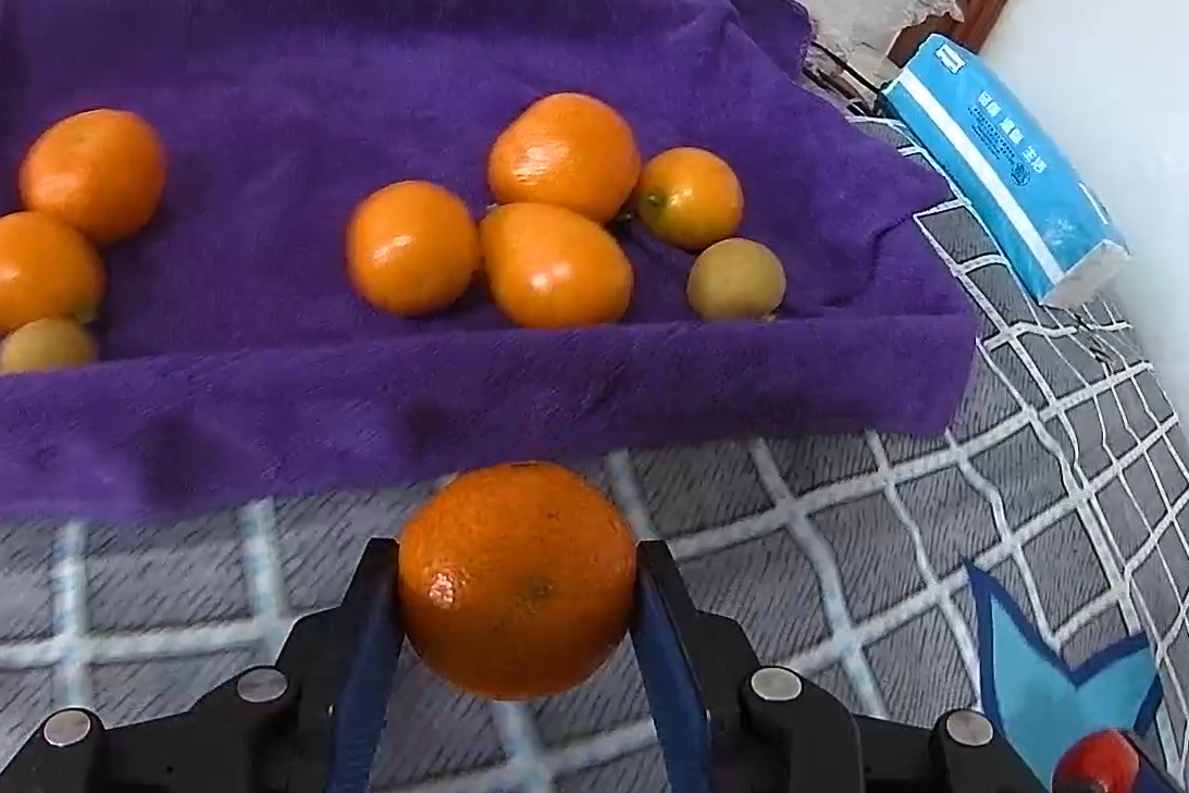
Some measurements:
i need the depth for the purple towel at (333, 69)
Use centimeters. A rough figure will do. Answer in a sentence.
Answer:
The depth of the purple towel at (333, 69) is 23 centimeters.
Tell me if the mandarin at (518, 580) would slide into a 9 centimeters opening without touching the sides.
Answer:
yes
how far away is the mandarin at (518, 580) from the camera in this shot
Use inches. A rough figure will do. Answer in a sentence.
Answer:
The distance between the lens and the mandarin at (518, 580) is 4 inches.
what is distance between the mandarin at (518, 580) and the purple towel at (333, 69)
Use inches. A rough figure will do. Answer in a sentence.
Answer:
The segment joining the mandarin at (518, 580) and the purple towel at (333, 69) has a length of 8 inches.
